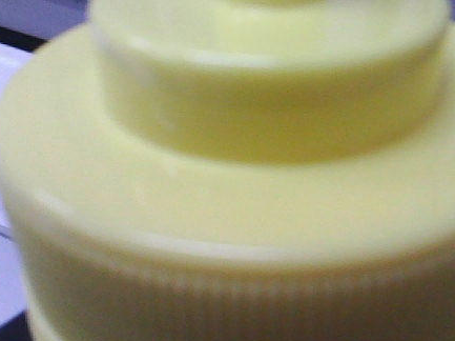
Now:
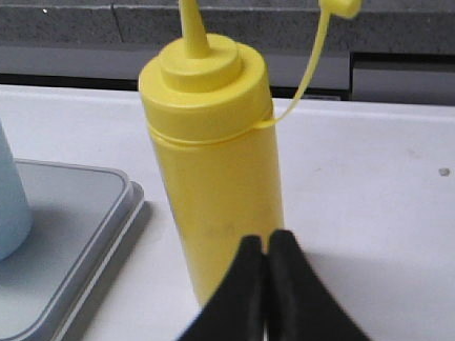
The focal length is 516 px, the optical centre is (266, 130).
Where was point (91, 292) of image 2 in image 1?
out of view
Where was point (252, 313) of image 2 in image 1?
on the gripper
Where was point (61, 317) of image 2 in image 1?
out of view
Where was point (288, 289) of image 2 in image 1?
on the gripper
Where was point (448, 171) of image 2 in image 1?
out of view
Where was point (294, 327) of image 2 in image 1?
on the gripper
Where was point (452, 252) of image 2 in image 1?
out of view
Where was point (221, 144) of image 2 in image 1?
out of view
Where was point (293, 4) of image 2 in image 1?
hidden
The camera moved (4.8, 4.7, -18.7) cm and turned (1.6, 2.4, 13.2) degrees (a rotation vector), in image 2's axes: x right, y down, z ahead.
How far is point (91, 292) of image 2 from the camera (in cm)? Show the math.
Same point in image 1: out of view, so can't triangulate
Depth by eye ≈ 34.6 cm
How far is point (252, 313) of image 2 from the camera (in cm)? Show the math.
Same point in image 1: it moves with the camera, so can't triangulate
Depth by eye ≈ 8.0 cm
